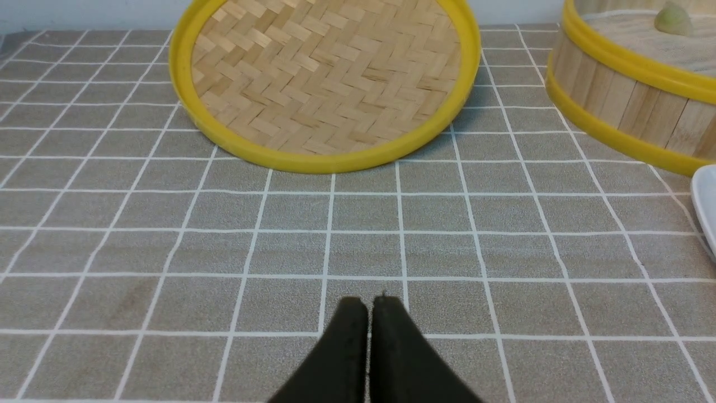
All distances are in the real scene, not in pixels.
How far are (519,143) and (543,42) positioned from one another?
0.639ft

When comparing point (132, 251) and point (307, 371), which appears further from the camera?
point (132, 251)

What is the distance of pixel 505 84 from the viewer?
1.538 feet

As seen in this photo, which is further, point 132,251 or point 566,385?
point 132,251

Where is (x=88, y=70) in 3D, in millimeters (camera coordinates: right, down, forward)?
(-259, -131, 484)

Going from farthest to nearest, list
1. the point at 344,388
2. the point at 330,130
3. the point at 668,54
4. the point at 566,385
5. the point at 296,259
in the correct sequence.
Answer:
1. the point at 668,54
2. the point at 330,130
3. the point at 296,259
4. the point at 566,385
5. the point at 344,388

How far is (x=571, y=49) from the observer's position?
0.399 m

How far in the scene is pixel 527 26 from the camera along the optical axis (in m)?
0.566

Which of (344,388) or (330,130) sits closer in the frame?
(344,388)

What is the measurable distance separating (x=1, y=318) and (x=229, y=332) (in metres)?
0.123

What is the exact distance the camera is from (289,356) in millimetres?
259

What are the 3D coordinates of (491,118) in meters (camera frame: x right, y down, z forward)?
(0.111, -0.075, 0.427)

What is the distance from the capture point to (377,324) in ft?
0.328

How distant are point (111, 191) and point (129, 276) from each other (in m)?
0.085

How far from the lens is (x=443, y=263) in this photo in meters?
0.308

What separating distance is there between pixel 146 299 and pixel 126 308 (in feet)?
0.035

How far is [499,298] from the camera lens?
289mm

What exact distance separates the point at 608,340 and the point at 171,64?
0.359 meters

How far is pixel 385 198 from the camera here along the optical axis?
1.155ft

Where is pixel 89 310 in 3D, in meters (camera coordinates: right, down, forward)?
(-0.148, 0.056, 0.277)

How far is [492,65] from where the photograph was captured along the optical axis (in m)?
0.497

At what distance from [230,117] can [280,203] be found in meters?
0.093

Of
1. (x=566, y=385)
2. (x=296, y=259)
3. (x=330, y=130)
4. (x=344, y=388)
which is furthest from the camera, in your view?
(x=330, y=130)
